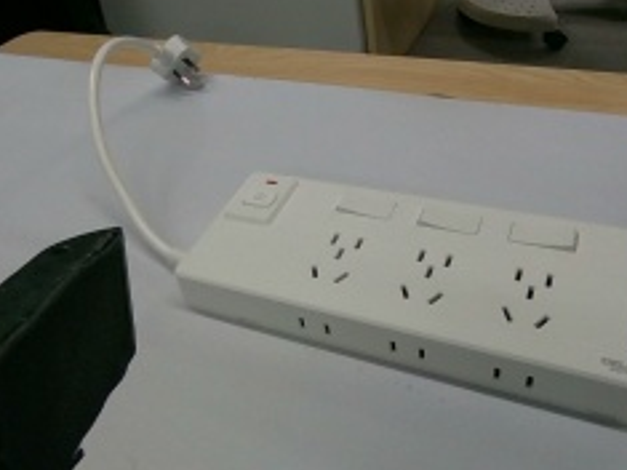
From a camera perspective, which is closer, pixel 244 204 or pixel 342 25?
pixel 244 204

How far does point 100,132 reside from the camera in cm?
35.5

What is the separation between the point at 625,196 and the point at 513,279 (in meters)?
0.11

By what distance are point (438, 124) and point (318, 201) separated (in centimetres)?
13.0

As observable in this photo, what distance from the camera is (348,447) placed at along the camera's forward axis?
0.23 m

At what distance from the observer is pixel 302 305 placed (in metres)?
0.26

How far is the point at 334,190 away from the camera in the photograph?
0.31m

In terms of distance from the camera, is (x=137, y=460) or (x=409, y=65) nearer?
(x=137, y=460)

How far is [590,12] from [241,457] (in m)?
2.09

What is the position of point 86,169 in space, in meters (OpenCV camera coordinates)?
(-0.162, -0.047, 0.418)

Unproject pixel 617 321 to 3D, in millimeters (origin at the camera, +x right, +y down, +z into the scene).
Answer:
(120, 34, 226)

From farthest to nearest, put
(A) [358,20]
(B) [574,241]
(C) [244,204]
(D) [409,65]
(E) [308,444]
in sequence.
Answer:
(A) [358,20] > (D) [409,65] > (C) [244,204] > (B) [574,241] > (E) [308,444]

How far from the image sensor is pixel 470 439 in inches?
8.87

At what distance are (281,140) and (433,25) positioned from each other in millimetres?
1735

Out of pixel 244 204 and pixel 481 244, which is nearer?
pixel 481 244

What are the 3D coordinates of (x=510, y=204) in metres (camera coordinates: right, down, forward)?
(0.111, -0.017, 0.322)

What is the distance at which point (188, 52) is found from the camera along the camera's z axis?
1.533ft

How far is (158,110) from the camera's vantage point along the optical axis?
18.45 inches

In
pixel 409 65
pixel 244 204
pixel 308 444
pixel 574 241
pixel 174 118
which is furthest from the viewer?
pixel 409 65

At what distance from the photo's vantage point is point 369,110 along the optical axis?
41.9 centimetres

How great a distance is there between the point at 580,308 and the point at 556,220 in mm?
54

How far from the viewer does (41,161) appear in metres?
0.44

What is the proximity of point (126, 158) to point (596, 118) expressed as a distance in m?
0.32
